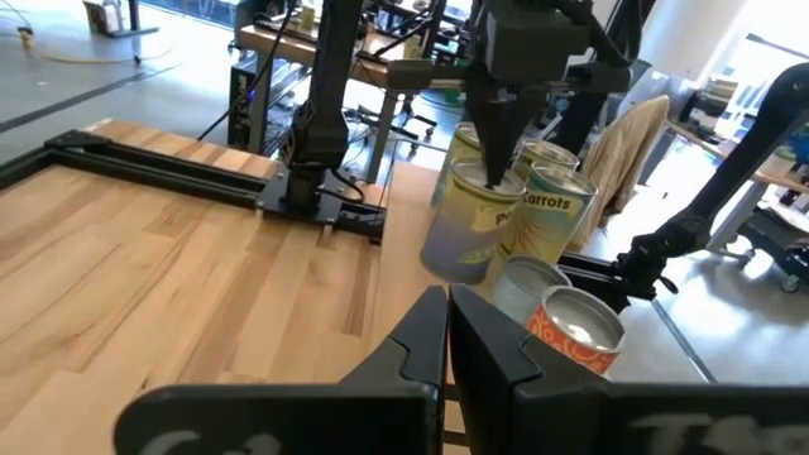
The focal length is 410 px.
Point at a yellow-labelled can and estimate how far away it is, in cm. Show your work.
Position in the image: (470, 228)
Endpoints: (437, 206), (502, 237)
Size in pixels = √((502 - 437)² + (237 - 206)²) = 72 px
Physical size ≈ 6.6 cm
Distance from the camera = focal length × physical size / size in pixels = 410 × 6.6 / 72 = 37.6 cm
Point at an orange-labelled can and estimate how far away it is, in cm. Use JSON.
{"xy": [575, 331], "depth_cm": 28.6}
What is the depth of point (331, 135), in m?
0.583
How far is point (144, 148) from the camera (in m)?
0.695
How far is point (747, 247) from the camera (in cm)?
353.0
